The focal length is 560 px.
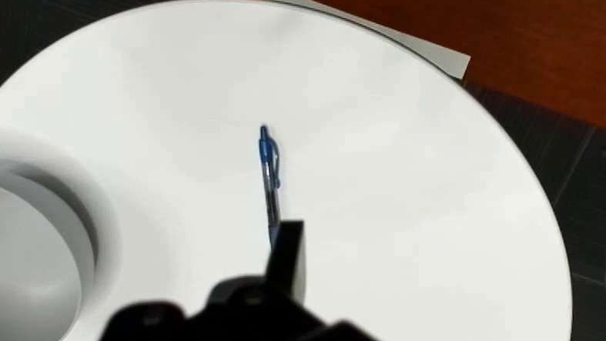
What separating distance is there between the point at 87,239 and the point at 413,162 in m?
0.293

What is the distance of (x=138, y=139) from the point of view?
1.630 ft

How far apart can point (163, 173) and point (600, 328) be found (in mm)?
1330

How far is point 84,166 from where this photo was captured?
51.4 cm

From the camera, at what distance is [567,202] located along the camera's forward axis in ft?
4.254

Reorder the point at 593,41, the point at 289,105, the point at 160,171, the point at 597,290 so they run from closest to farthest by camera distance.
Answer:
the point at 289,105
the point at 160,171
the point at 593,41
the point at 597,290

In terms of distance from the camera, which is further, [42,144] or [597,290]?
[597,290]

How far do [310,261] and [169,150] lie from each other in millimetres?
159

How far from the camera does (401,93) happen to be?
0.451 m

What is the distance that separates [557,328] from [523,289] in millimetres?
54

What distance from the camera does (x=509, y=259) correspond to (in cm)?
48.9

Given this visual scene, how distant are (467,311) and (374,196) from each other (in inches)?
5.63

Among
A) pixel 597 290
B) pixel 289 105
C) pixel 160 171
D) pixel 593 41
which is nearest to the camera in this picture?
pixel 289 105

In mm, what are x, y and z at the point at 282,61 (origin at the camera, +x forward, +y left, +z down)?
(455, 15, -87)

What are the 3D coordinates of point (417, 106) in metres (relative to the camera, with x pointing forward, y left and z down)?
(0.452, -0.093, -0.052)

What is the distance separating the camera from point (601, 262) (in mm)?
1337

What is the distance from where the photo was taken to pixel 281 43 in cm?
45.0

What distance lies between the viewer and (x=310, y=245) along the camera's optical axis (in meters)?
0.511

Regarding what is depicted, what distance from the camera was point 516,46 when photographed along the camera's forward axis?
1198mm

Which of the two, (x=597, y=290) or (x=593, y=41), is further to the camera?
(x=597, y=290)

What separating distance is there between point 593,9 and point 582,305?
0.733m

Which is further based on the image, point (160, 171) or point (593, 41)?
point (593, 41)

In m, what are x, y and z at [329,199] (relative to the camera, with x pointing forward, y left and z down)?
(0.492, -0.024, 0.026)
